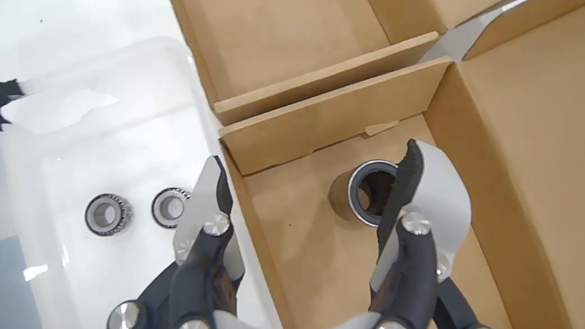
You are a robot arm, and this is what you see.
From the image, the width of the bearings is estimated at 3.9 centimetres.
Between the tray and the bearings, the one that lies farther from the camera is the bearings.
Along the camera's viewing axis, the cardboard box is 19.7 centimetres out.
